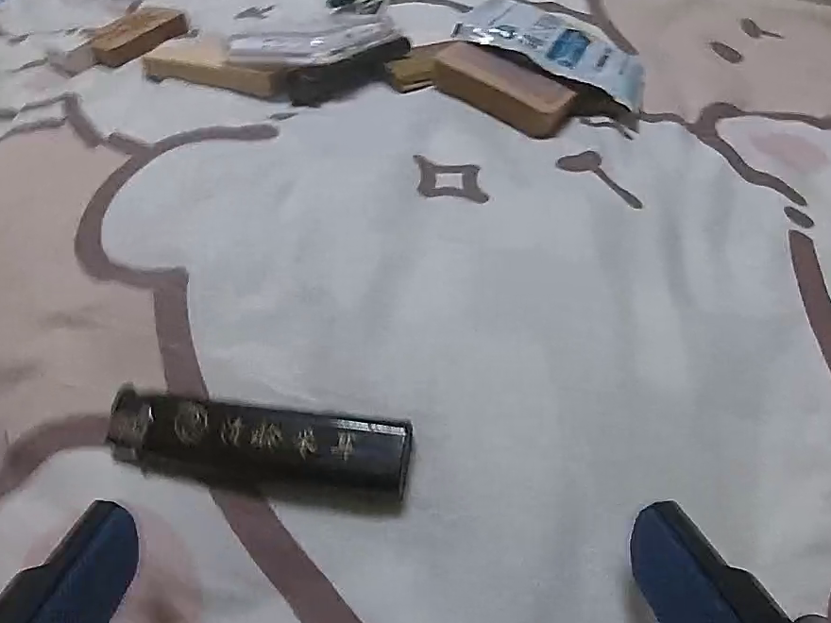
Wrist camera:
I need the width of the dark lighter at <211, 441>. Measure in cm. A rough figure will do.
2
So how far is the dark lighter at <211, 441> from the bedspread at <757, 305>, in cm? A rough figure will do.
17
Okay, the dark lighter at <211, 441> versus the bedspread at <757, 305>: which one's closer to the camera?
dark lighter
